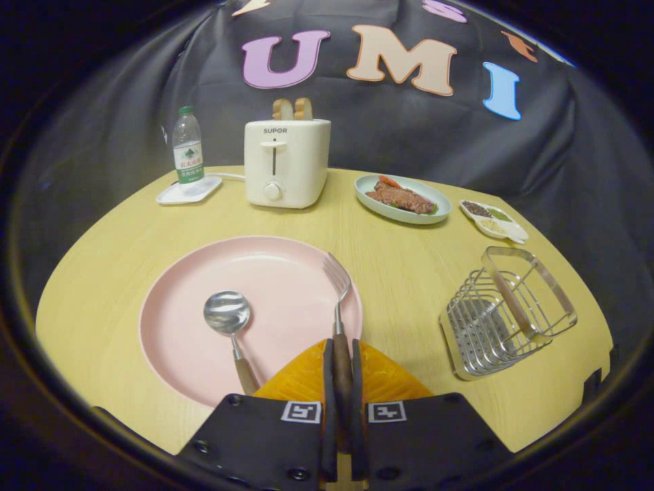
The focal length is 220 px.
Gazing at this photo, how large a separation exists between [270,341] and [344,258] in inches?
6.12

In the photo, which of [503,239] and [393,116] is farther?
[393,116]

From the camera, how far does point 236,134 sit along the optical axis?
2.134 ft

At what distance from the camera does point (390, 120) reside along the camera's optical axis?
607mm

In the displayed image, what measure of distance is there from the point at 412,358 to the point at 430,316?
6.4 cm

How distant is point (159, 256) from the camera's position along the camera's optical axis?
249mm

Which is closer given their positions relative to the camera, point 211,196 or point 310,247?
point 310,247

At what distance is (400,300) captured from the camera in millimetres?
230

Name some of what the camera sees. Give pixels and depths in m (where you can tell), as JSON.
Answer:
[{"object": "spoon", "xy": [227, 315], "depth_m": 0.175}, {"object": "pink plate", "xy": [260, 273], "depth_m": 0.230}, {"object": "table", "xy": [396, 245], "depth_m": 0.321}, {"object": "wire cutlery holder", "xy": [505, 314]}, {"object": "fork", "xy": [338, 300]}]

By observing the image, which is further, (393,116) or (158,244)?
(393,116)

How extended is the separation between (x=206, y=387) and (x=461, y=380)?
0.720 feet

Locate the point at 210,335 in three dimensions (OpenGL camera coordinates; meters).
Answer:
(-0.106, -0.088, -0.163)

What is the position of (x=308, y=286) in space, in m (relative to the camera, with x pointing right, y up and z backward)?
(-0.019, -0.047, -0.221)

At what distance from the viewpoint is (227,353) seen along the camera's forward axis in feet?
0.50

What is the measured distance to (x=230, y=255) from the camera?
23.6 centimetres

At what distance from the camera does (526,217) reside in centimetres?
71.1

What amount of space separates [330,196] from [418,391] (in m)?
0.42

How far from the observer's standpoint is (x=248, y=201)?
1.280 ft
